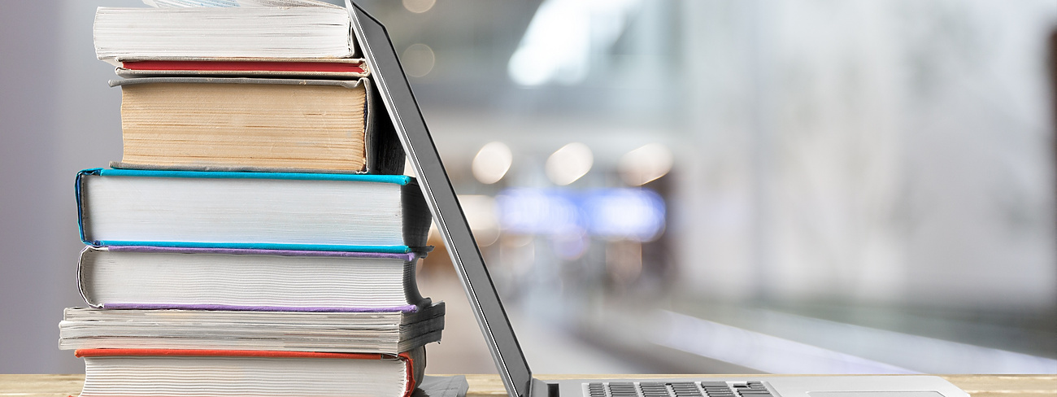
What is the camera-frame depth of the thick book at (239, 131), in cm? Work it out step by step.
Opposite edges: (122, 123), (394, 127)
Actual size across the view: about 22.2 cm
Size in the image = sqrt((394 - 122)^2 + (127 - 123)^2) = 272 px
Focal length: about 610 px
Depth = focal length * actual size / size in the image = 610 * 22.2 / 272 = 49.8 cm
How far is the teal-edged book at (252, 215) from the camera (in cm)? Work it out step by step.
Opposite edges: (76, 206), (430, 215)
Actual size across the view: about 28.0 cm
Size in the image = sqrt((430 - 76)^2 + (215 - 206)^2) = 354 px
Depth = focal length * actual size / size in the image = 610 * 28.0 / 354 = 48.2 cm
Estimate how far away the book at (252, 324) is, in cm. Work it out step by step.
Opposite edges: (58, 333), (443, 326)
Actual size across the view: about 30.0 cm
Size in the image = sqrt((443 - 58)^2 + (333 - 326)^2) = 385 px
Depth = focal length * actual size / size in the image = 610 * 30.0 / 385 = 47.5 cm
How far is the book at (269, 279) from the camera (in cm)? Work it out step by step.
Opposite edges: (76, 277), (415, 281)
Actual size across the view: about 26.9 cm
Size in the image = sqrt((415 - 76)^2 + (281 - 277)^2) = 339 px
Depth = focal length * actual size / size in the image = 610 * 26.9 / 339 = 48.4 cm
